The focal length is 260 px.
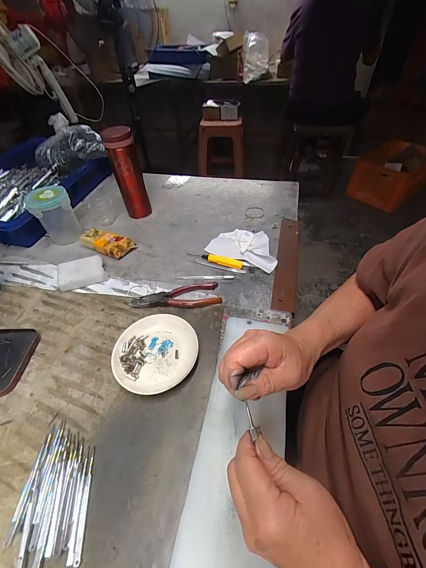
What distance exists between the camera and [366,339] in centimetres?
25.8

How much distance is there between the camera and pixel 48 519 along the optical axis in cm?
25.3

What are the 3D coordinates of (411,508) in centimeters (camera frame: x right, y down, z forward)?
(13.9, 15.7, 18.1)

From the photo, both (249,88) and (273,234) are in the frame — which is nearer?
(273,234)

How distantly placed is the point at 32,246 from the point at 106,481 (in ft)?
1.62

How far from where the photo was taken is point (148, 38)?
1.42 meters

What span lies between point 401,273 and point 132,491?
0.35 meters

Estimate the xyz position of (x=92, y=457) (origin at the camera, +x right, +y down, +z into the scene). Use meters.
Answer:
(-0.137, 0.197, 0.294)

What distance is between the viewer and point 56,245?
1.840 ft

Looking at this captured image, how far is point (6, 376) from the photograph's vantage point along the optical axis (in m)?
0.36

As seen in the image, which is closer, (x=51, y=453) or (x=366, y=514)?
(x=366, y=514)

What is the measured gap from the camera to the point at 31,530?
0.25 m

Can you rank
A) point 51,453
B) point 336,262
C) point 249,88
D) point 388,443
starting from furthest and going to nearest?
point 249,88 > point 336,262 > point 51,453 > point 388,443

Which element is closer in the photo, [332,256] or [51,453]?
[51,453]

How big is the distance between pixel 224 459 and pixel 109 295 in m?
0.32

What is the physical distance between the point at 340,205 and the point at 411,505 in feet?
5.58

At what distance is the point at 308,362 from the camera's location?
0.24 metres

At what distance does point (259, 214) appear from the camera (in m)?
0.60

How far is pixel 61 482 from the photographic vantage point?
0.27 metres

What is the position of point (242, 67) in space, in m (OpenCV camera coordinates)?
(0.168, -1.251, 1.488)

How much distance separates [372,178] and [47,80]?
6.350 feet

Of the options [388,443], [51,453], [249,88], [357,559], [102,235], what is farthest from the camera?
[249,88]

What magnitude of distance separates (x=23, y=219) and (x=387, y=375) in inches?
24.75
